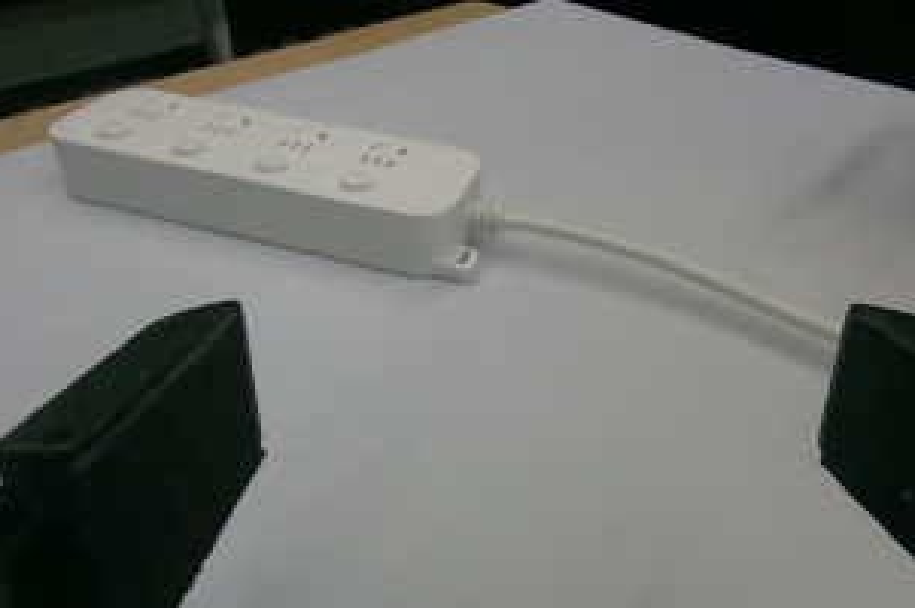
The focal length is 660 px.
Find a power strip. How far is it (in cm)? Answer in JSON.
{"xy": [357, 196], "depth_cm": 28.1}
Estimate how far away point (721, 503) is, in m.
0.208
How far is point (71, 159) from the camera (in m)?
0.308
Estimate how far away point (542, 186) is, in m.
0.361
